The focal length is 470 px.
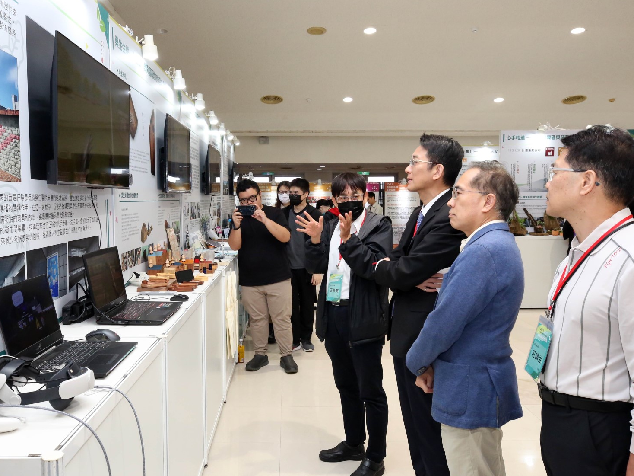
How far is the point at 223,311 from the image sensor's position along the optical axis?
11.1 ft

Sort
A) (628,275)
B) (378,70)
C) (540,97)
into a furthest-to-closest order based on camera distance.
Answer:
1. (540,97)
2. (378,70)
3. (628,275)

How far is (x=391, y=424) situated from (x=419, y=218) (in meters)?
1.74

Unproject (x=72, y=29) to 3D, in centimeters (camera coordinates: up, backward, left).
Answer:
(91, -199, 107)

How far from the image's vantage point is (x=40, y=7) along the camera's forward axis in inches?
67.2

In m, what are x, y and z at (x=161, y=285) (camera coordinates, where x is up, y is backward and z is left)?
(-0.26, -2.51, 0.86)

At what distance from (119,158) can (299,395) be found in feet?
7.38

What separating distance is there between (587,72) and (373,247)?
20.4 ft

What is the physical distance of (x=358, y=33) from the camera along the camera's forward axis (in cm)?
517

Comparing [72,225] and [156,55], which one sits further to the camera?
[156,55]

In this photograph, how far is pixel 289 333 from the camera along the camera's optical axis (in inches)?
165

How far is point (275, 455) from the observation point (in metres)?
2.72

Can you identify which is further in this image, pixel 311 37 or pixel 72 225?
pixel 311 37

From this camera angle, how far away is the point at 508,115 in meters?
9.68

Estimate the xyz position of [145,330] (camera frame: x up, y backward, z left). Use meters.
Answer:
(-0.35, -1.70, 0.64)

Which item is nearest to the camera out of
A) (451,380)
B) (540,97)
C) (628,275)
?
(628,275)

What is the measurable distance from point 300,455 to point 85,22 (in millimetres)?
2559

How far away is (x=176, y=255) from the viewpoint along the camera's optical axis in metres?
3.56

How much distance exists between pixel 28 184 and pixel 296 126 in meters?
8.95

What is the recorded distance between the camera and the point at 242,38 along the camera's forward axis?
17.2ft

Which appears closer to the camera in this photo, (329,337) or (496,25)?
(329,337)

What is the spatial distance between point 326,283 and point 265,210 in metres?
1.69

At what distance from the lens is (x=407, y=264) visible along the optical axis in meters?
1.90
